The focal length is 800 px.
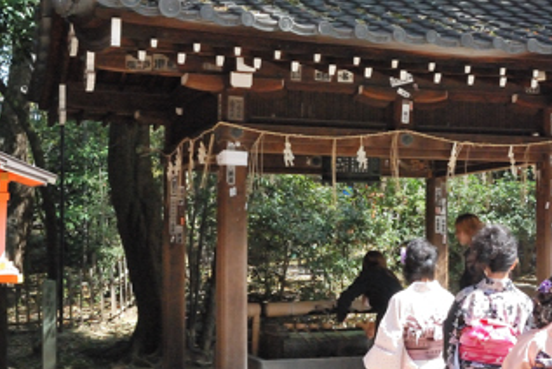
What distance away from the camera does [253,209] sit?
10773 mm

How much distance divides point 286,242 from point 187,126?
376 centimetres

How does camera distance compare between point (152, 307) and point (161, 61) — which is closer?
point (161, 61)

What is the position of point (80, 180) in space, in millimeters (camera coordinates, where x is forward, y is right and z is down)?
(14431, -3410, -65)

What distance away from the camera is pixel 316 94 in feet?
22.2

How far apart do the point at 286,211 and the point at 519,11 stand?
183 inches

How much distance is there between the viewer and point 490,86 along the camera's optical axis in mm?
6789

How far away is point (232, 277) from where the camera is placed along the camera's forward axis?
637cm

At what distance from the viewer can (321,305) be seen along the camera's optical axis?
27.7 feet

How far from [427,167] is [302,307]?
6.90ft

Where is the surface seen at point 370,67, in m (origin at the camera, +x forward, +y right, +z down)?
(6.14, 0.73, -0.90)

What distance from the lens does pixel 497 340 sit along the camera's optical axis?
410 centimetres

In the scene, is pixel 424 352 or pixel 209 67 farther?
pixel 209 67

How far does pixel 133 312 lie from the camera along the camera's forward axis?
47.3 ft

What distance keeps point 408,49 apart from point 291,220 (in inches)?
208

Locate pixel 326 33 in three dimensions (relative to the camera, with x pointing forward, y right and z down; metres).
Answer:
(5.40, 0.34, -1.01)

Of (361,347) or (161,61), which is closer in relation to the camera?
(161,61)

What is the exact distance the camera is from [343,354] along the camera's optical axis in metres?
7.39

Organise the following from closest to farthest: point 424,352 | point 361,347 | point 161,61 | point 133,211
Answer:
1. point 424,352
2. point 161,61
3. point 361,347
4. point 133,211

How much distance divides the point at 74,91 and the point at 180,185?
4.32 ft

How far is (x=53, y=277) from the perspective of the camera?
12.6m

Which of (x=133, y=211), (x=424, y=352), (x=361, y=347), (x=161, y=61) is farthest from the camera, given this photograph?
(x=133, y=211)

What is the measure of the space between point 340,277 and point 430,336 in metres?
6.59
